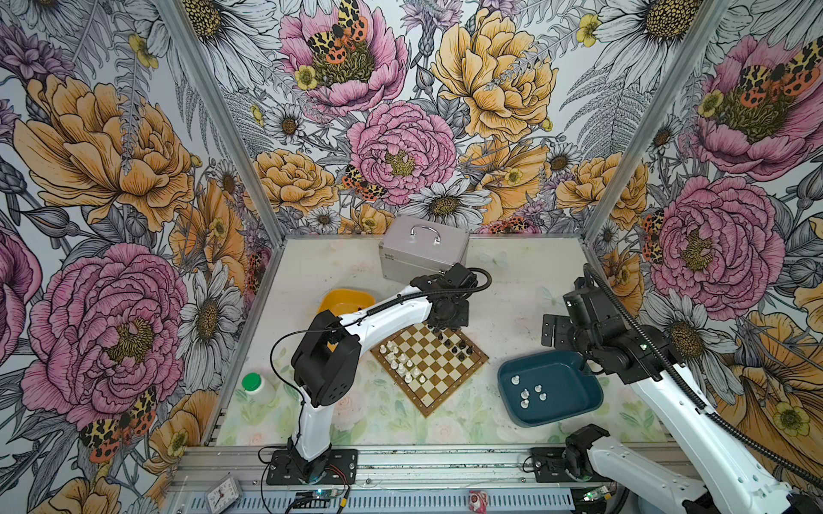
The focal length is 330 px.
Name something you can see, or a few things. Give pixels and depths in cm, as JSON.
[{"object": "aluminium base rail", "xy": [492, 465], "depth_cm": 76.8}, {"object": "teal plastic tray", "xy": [535, 391], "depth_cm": 86.4}]
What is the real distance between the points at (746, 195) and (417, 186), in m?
0.833
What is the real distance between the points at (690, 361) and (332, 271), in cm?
106.4
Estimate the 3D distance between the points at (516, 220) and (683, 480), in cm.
90.5
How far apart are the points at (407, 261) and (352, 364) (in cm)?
54.1
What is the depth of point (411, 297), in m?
0.614
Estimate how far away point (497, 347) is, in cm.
95.1
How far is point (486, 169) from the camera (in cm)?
107.4
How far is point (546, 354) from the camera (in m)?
0.887
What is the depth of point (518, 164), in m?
1.059
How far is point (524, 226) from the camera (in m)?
1.273
